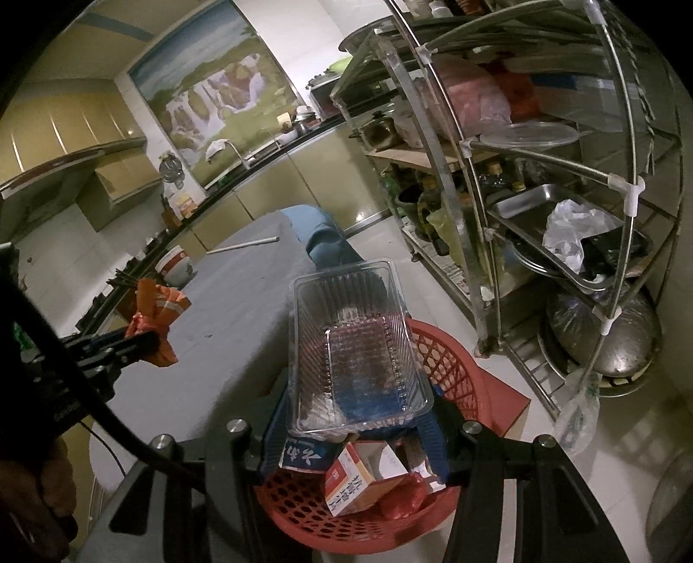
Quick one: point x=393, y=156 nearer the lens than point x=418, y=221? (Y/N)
Y
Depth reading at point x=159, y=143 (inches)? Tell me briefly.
Looks like 61 in.
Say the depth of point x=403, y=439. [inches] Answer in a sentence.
Its depth is about 10 in.
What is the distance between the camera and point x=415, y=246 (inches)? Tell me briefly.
Somewhere near 41 in.
